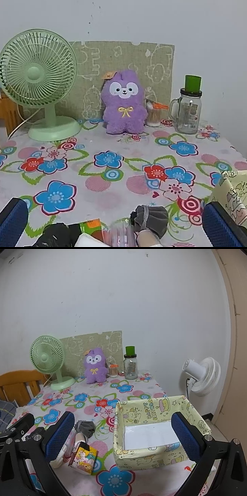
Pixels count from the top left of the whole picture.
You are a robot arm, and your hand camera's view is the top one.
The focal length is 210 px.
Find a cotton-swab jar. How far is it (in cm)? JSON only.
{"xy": [154, 115], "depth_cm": 68.9}
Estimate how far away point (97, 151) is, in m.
0.55
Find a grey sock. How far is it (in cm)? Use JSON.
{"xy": [151, 218], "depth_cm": 29.2}
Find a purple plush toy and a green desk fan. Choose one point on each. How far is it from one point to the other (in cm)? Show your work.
Purple plush toy: pixel (123, 102), depth ≈ 63.0 cm
Green desk fan: pixel (38, 82), depth ≈ 48.3 cm
Gap in the image plane ≈ 21.7 cm
Depth gap = 63.0 - 48.3 = 14.7 cm
Total distance = sqrt(gap in the image plane^2 + depth gap^2) = sqrt(21.7^2 + 14.7^2) = 26.2 cm
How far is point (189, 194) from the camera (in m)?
0.39
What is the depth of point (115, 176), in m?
0.45
